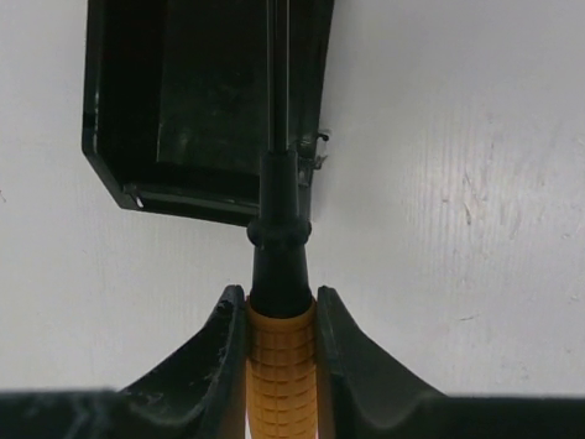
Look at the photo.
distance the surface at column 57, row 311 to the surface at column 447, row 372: 27.6 cm
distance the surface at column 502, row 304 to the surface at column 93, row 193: 27.8 cm
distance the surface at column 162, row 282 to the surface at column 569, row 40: 29.2 cm
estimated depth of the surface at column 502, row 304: 33.8 cm
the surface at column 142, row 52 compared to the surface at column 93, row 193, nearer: The surface at column 142, row 52
